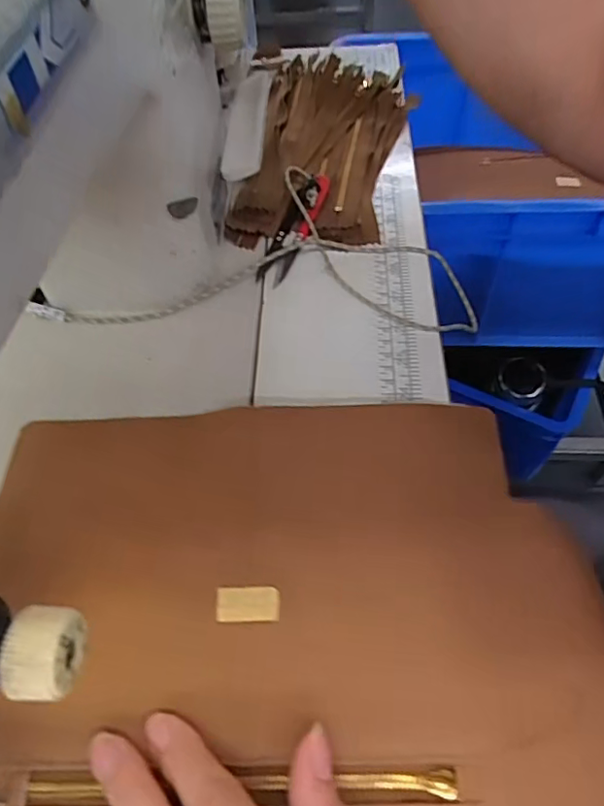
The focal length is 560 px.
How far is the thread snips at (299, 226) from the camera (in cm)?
39.8
